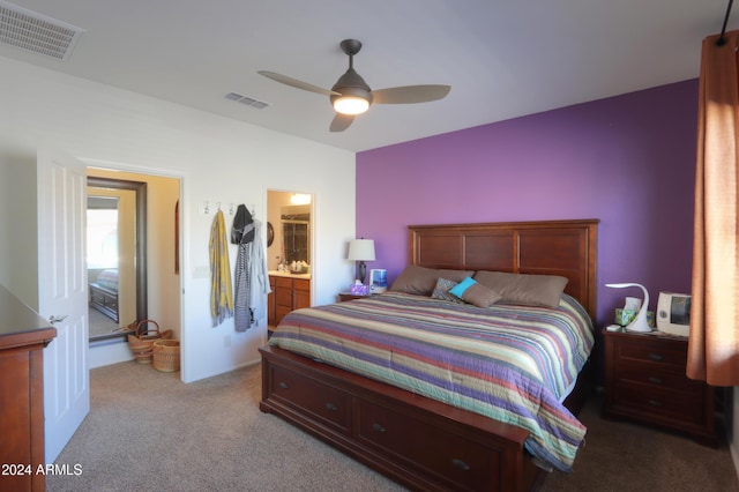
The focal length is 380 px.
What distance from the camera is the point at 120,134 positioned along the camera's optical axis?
3.22 m

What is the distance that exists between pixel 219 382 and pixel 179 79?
2739 millimetres

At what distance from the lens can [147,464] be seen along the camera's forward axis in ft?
7.66

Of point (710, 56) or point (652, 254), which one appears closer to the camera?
point (710, 56)

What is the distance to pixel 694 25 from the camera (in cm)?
227

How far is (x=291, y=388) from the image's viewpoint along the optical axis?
9.25 feet

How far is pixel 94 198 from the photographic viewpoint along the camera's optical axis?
172 inches

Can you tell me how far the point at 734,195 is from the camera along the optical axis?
6.68ft

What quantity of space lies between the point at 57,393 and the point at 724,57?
14.6ft

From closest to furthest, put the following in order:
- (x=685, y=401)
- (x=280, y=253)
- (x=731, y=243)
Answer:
1. (x=731, y=243)
2. (x=685, y=401)
3. (x=280, y=253)

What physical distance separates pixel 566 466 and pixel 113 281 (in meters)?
4.95

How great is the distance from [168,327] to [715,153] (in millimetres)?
5285

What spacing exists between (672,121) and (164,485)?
4.48 metres

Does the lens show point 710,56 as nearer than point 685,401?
Yes

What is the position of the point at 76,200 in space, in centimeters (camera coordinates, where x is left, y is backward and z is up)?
(216, -280, 34)

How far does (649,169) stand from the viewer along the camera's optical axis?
3230 millimetres

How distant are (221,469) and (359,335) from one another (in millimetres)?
1146

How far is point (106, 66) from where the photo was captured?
281 centimetres

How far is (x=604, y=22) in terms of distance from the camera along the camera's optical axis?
87.8 inches

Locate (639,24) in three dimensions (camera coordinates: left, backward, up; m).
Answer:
(-1.60, -2.25, 1.31)

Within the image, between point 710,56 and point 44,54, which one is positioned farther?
point 44,54

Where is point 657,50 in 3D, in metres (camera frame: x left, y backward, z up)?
(-1.95, -2.56, 1.32)

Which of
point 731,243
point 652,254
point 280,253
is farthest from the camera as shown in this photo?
point 280,253
